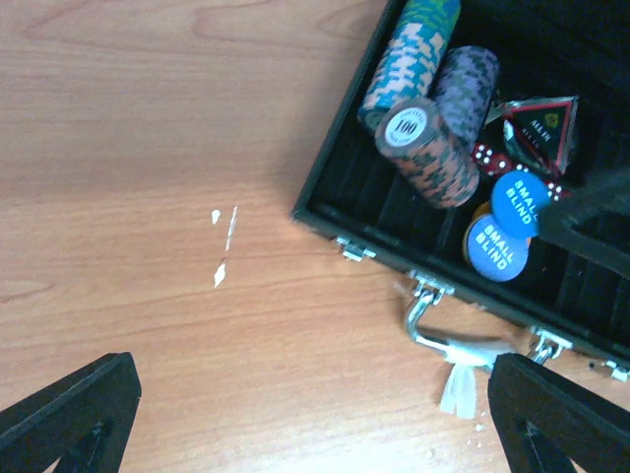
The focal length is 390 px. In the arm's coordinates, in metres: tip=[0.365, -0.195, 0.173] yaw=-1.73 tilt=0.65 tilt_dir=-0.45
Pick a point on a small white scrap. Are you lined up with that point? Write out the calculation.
Small white scrap: at (220, 275)
Going straight down, the gripper lands at: (262, 335)
Offset right in the picture ≈ -0.028 m
Offset up in the picture ≈ 0.038 m
Picture right, in the arm's axes = (cos(yaw), sin(yaw)) = (cos(-1.73), sin(-1.73)) = (-0.159, -0.987)
Picture up, in the arm's axes = (-sin(yaw), cos(yaw)) = (0.987, -0.159)
Move = offset right × picture right + offset up × picture up = -0.028 × (-0.159, -0.987) + 0.038 × (0.987, -0.159) = (0.042, 0.022) m
New position = tip + move = (0.365, -0.195) + (0.042, 0.022) = (0.407, -0.173) m
Distance to move = √(0.042² + 0.022²) = 0.047 m
Lined up (within 0.02 m)? 0.047 ≥ 0.02, so no
